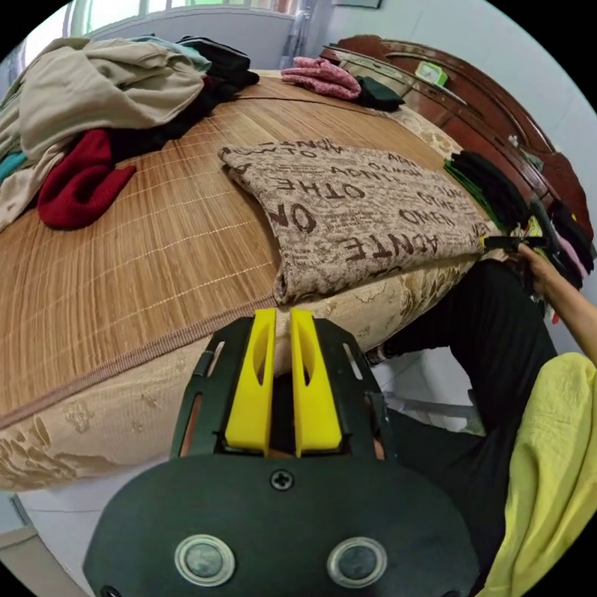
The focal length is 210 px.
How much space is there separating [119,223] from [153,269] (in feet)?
0.485

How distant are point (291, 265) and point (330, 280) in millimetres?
60

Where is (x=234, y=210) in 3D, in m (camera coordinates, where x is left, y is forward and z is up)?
(0.109, 0.345, 0.156)

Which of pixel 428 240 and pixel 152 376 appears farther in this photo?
pixel 428 240

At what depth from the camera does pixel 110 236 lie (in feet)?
0.866

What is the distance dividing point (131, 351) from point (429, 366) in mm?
1548

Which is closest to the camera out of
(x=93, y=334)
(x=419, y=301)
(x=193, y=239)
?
(x=93, y=334)

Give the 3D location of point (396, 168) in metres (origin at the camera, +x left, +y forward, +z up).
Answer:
(-0.315, 0.565, 0.412)

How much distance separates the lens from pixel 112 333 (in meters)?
0.204

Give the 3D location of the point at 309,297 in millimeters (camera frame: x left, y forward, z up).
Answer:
(-15, 297, 2)

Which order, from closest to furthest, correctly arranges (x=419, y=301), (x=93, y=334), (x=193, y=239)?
(x=93, y=334) < (x=193, y=239) < (x=419, y=301)

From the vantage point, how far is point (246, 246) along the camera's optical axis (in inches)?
12.37

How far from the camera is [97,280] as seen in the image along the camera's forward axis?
22.7cm

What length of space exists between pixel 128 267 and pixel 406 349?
1.029 m

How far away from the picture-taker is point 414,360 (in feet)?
4.003

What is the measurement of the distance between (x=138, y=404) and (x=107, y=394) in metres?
0.045

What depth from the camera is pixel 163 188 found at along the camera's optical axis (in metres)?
0.338

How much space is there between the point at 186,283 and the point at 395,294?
1.159 feet

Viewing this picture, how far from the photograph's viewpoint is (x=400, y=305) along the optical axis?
1.290 ft

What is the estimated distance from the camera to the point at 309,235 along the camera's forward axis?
0.977 feet

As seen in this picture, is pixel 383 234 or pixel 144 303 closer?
pixel 144 303

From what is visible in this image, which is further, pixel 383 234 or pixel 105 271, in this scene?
pixel 383 234

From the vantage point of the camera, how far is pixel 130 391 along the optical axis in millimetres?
189
